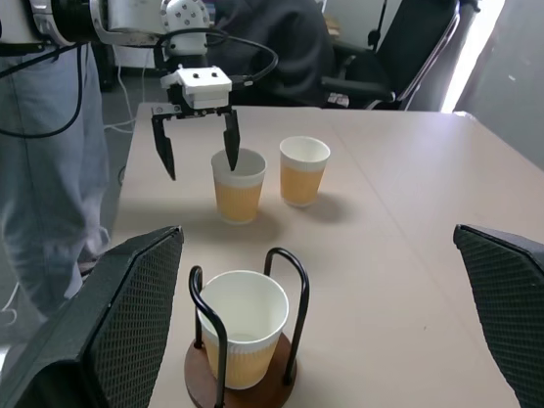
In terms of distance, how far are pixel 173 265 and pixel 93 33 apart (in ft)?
1.344

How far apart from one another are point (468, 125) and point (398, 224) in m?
0.489

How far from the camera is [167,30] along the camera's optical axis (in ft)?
1.350

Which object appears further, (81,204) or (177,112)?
(81,204)

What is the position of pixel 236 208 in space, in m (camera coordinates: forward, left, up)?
(0.500, 0.046, -0.006)

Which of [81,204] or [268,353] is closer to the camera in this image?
[268,353]

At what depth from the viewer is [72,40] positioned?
42.2cm

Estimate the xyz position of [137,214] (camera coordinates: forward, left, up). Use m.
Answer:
(0.512, 0.177, -0.014)

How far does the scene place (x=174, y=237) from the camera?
9.8cm

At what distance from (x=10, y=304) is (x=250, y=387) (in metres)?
1.035

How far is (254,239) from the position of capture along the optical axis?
0.496 m

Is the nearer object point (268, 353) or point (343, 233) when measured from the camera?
point (268, 353)

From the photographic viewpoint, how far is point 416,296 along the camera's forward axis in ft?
1.446

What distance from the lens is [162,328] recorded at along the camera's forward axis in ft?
0.284

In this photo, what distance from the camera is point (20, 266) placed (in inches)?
35.36

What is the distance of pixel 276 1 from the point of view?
3.650 ft

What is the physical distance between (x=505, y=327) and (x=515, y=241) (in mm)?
19
